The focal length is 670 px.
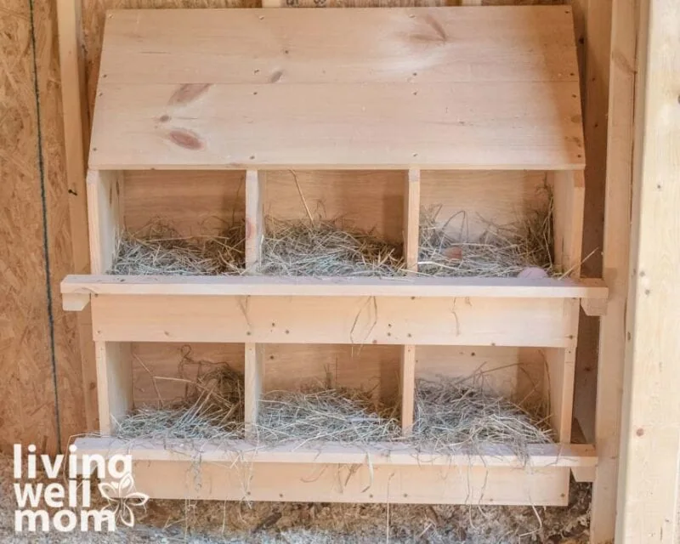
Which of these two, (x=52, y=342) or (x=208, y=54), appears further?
(x=52, y=342)

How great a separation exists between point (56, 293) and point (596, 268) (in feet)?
6.63

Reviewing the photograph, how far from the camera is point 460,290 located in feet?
6.68

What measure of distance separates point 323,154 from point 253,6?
2.24 feet

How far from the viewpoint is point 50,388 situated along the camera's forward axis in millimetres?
2668

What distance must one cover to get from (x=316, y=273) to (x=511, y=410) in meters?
0.86

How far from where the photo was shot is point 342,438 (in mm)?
2248

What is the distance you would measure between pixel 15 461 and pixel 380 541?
1.45 m

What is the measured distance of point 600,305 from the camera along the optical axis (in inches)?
81.5

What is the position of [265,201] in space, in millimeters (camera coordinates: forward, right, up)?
(2418, -267, 255)

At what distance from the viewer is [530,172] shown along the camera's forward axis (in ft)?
7.84

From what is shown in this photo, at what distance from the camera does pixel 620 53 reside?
2039 millimetres

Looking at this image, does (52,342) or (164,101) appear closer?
(164,101)

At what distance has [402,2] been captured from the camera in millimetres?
2340

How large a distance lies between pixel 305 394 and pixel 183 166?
36.5 inches

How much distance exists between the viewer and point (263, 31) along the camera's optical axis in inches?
86.6

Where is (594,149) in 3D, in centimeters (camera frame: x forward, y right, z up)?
(234, 88, 43)

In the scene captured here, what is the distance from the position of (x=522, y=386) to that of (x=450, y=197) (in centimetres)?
75

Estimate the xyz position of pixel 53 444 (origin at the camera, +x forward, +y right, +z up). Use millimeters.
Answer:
(2701, -1147, -690)

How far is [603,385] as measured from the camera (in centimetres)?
217
